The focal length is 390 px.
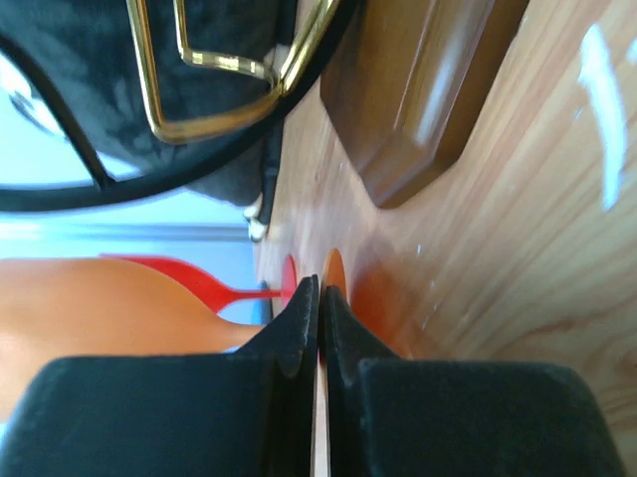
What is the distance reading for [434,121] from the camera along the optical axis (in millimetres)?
106

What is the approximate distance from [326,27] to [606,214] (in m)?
0.116

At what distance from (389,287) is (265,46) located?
0.987 feet

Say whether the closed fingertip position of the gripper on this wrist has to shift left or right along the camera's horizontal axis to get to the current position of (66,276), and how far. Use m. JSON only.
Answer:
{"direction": "left", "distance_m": 0.114}

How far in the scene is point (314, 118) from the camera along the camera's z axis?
291 millimetres

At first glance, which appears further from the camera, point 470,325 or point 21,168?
point 21,168

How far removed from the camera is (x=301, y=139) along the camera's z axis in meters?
0.336

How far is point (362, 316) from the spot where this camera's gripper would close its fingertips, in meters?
0.047

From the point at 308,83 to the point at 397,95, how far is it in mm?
52

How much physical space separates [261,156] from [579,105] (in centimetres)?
39.4

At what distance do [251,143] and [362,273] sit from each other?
0.080m

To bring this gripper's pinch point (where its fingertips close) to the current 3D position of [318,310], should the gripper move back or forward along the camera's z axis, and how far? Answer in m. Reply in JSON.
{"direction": "back", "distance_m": 0.036}

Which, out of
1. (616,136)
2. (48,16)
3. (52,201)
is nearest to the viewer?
(616,136)

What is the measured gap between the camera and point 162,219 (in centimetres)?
81.8

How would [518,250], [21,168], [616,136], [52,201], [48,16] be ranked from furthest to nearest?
[21,168]
[48,16]
[52,201]
[518,250]
[616,136]

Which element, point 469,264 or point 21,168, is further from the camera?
point 21,168

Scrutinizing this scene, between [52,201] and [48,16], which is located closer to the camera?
[52,201]

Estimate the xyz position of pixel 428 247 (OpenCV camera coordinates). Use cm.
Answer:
(3.5, 0.2, 12.9)

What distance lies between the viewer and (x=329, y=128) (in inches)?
9.75

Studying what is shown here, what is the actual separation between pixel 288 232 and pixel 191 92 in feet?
0.515

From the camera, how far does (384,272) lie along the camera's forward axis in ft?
0.537

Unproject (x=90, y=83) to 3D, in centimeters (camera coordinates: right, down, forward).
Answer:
(-21.1, -14.3, 34.6)

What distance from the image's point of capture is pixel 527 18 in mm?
87

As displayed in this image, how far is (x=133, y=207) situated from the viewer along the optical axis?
2.573 ft

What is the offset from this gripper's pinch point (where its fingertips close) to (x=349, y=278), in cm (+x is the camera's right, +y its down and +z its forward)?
(1.4, 0.1, 5.8)

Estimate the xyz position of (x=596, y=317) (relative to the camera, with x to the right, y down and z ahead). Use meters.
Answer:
(0.050, 0.014, 0.071)

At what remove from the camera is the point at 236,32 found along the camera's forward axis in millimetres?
336
